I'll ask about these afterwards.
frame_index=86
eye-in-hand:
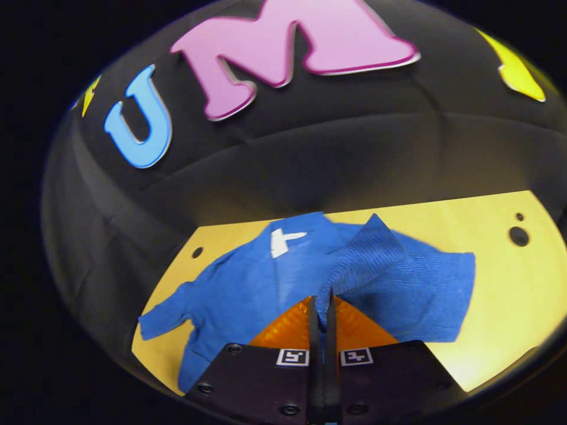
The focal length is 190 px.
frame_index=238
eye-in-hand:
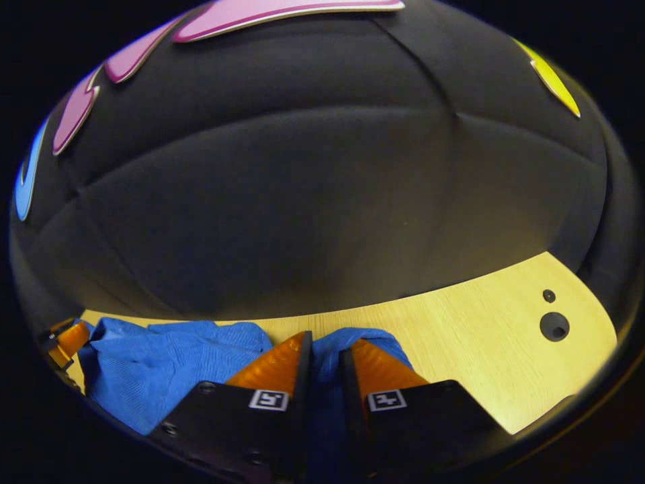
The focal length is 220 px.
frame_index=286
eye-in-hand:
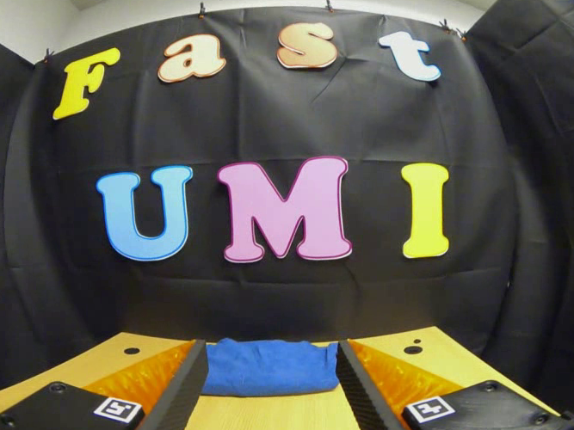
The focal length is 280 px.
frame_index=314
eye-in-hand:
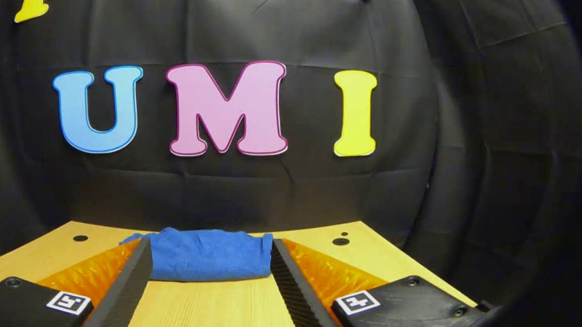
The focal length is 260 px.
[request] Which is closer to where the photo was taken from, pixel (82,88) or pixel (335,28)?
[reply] Pixel (82,88) is closer.
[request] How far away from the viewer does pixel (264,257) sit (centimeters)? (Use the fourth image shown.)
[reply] I'd estimate 64.3 centimeters.
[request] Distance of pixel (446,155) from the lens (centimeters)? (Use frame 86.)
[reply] About 21.1 centimeters from the camera.
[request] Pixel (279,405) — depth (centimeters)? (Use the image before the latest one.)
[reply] Somewhere near 44.2 centimeters.
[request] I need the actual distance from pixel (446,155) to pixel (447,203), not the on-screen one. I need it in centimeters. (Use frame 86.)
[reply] They're about 13.7 centimeters apart.
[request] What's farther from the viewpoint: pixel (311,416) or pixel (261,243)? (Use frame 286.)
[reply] Pixel (261,243), by depth.
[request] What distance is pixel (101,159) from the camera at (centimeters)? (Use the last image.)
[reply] Pixel (101,159) sits about 63.4 centimeters away.
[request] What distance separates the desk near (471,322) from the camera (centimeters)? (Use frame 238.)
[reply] Its depth is about 16.9 centimeters.
